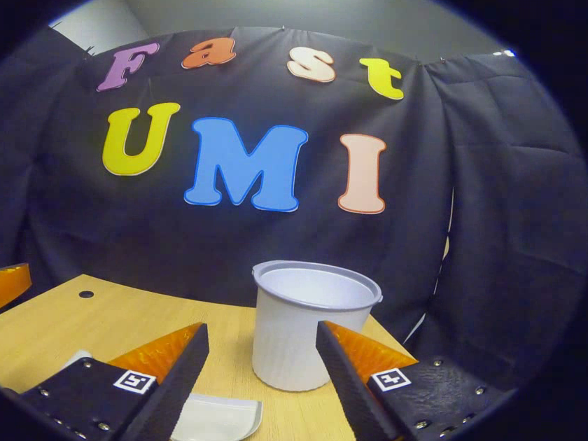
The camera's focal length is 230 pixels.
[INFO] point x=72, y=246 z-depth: 21 in
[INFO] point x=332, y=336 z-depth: 5 in
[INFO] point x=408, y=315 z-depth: 28 in
